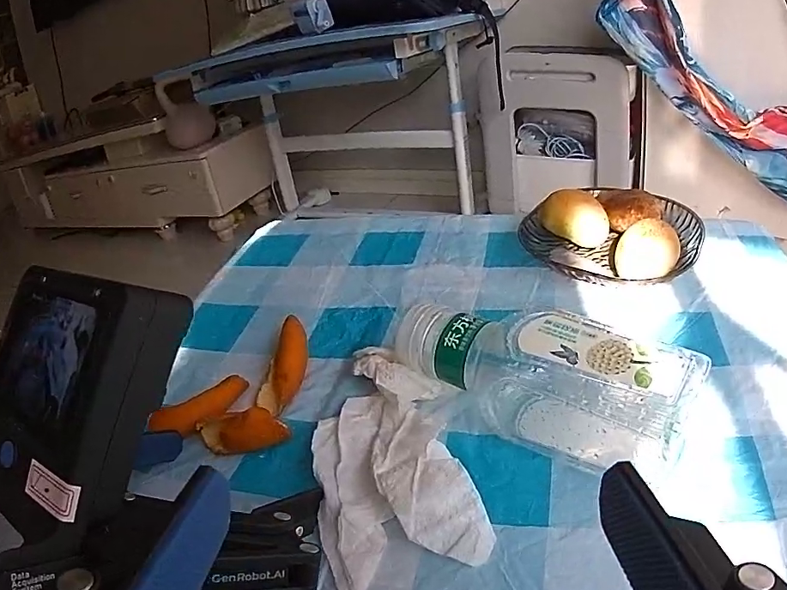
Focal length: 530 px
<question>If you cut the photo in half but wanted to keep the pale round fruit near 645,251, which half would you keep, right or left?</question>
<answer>Right.</answer>
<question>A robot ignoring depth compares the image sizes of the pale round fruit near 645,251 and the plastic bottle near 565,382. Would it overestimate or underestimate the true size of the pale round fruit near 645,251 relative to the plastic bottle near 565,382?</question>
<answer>Underestimate.</answer>
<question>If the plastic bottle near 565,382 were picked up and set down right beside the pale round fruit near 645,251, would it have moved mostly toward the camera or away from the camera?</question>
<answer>Away from the camera.</answer>
